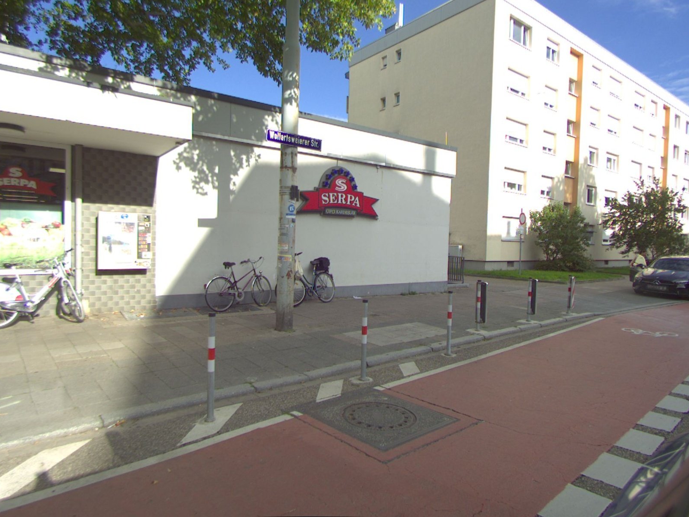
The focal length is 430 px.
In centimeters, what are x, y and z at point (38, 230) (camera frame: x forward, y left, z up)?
(701, 528, 47)

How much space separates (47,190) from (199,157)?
9.33ft

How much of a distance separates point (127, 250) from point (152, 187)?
1.33 m

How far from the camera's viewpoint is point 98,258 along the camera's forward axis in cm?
749

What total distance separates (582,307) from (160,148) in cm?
1138

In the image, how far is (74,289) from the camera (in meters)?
6.95

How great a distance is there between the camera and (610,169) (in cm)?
3381

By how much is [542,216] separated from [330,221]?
19.3 meters

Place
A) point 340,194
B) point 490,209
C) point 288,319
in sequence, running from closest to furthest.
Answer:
1. point 288,319
2. point 340,194
3. point 490,209

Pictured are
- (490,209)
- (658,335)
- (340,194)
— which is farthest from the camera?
(490,209)

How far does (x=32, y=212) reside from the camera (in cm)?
723

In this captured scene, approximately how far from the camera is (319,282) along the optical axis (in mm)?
10802

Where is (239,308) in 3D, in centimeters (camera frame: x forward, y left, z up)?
(908, 226, -104)

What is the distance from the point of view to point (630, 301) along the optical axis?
14.2 metres

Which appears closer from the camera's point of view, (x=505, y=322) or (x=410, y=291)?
(x=505, y=322)

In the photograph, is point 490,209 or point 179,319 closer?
point 179,319

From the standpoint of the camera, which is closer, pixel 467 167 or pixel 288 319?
pixel 288 319

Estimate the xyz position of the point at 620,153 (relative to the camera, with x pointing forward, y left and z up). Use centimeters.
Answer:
(3537, -2167, 796)

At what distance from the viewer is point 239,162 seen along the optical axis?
9.29m

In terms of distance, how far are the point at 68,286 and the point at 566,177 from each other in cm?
3035

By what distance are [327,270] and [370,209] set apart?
208cm

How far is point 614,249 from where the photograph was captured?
34.9 metres

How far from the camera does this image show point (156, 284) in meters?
8.28
